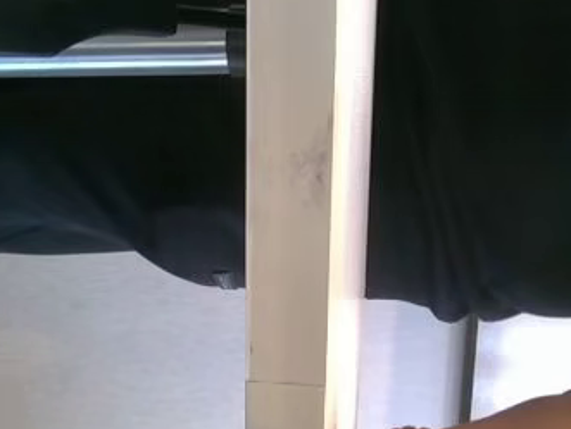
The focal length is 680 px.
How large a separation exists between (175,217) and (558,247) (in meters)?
0.282

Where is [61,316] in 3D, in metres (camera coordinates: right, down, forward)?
(-0.427, 0.193, 1.261)

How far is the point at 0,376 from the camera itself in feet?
4.220

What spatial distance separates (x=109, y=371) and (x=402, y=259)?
34.03 inches

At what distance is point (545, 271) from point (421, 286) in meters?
0.100

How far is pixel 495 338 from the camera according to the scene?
1.177 m

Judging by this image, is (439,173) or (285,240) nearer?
(285,240)

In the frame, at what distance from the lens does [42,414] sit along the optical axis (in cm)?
128.1

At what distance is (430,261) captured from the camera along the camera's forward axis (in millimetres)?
544

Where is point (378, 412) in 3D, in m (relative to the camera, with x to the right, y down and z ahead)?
(0.169, 0.360, 1.220)

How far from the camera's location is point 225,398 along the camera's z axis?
1.238 m

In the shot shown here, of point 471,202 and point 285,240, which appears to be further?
point 471,202

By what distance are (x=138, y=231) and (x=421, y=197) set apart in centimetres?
22.2

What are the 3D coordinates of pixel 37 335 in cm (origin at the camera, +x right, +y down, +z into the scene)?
(-47.8, 23.2, 126.9)

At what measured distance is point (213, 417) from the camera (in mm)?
1244

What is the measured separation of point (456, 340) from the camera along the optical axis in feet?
3.920

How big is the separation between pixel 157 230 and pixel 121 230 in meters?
0.035

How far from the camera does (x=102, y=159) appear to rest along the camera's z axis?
0.525 meters

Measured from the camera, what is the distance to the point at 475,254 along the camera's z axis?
52.5 centimetres

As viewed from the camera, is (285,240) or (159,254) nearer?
(285,240)

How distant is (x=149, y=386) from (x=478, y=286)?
856 mm
